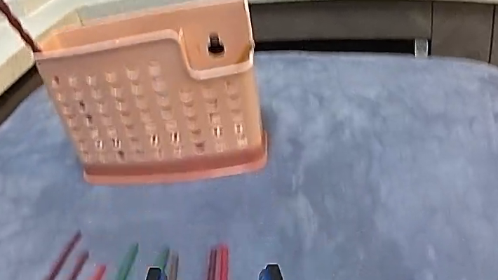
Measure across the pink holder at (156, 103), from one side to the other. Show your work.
True size ≈ 15.8 cm
Edge pixels: (138, 13), (165, 181)
Apparent size = √((165 - 138)² + (181 - 13)²) = 170 px
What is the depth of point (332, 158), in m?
0.39
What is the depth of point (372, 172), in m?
0.37
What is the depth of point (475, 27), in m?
0.64
